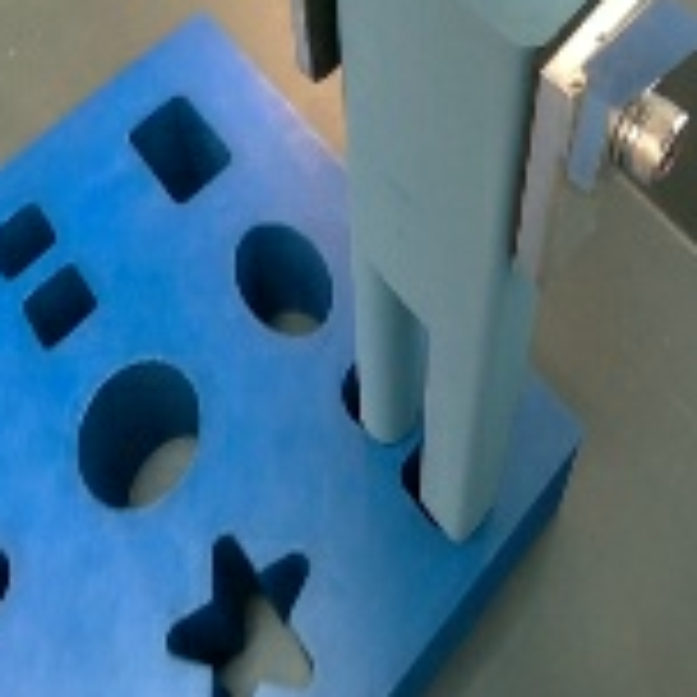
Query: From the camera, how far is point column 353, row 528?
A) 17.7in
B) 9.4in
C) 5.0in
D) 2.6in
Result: B
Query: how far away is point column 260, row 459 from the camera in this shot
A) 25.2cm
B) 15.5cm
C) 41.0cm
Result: A
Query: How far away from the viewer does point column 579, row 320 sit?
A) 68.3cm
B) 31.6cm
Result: B
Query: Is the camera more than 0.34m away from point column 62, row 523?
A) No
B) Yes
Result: A
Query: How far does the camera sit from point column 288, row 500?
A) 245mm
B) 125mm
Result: A
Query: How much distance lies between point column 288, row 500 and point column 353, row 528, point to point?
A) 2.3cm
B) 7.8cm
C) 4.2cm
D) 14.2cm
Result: A
